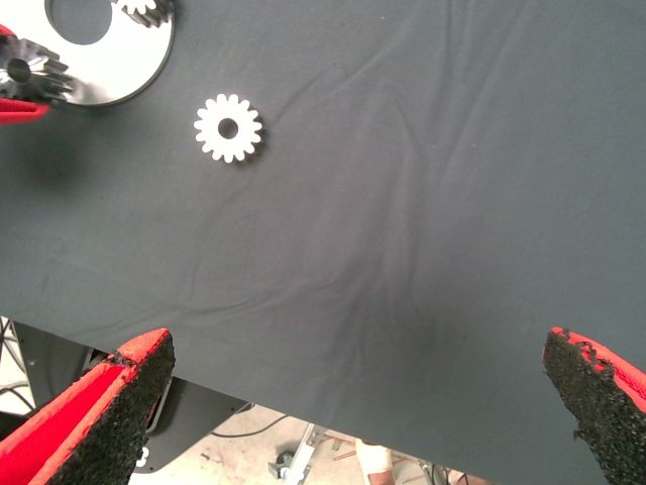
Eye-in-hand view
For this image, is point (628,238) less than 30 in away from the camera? yep
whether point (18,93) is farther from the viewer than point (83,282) nope
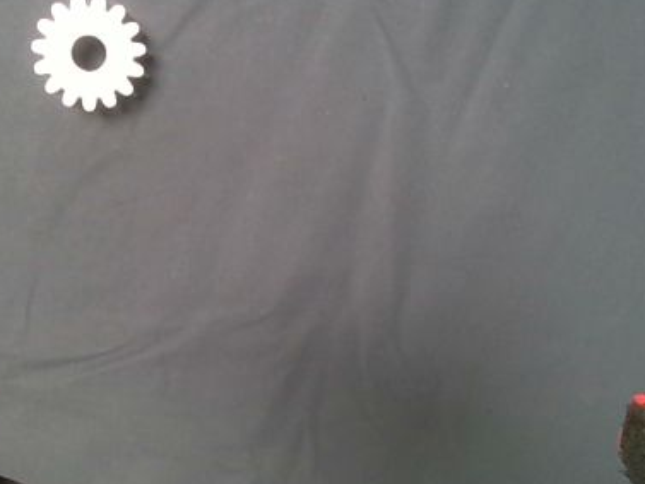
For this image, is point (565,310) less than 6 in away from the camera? nope
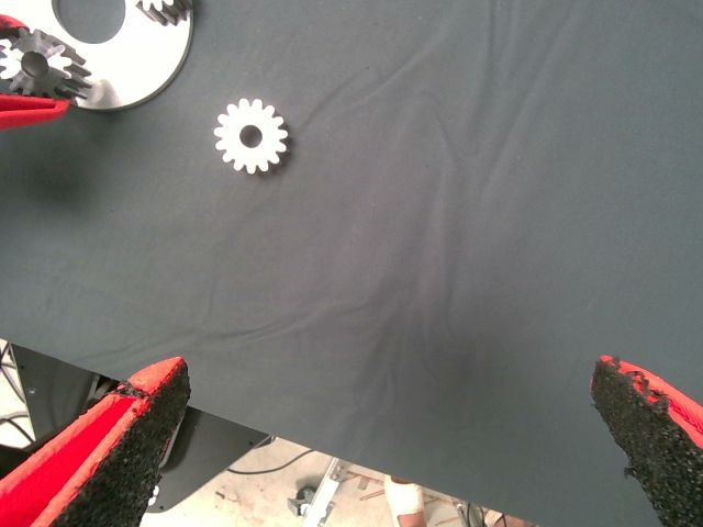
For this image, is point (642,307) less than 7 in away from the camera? nope
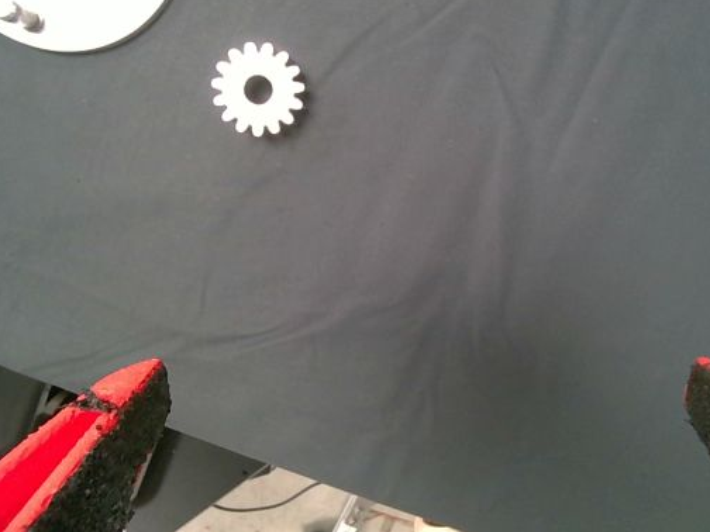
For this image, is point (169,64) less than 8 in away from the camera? nope
